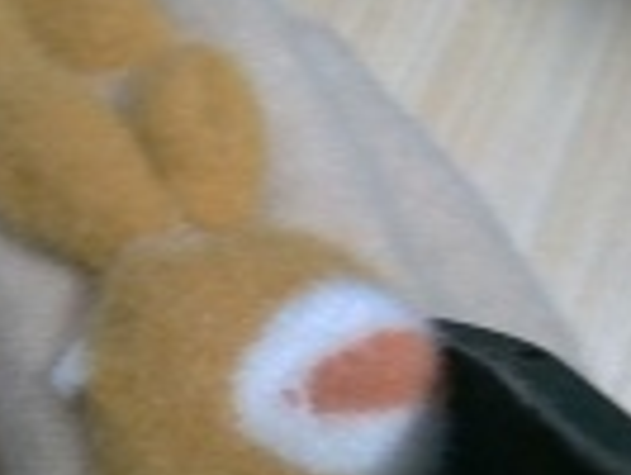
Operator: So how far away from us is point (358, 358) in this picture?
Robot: 9.9 centimetres
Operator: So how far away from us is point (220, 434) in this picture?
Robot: 9.3 centimetres
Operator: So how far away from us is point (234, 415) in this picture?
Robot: 9.4 centimetres
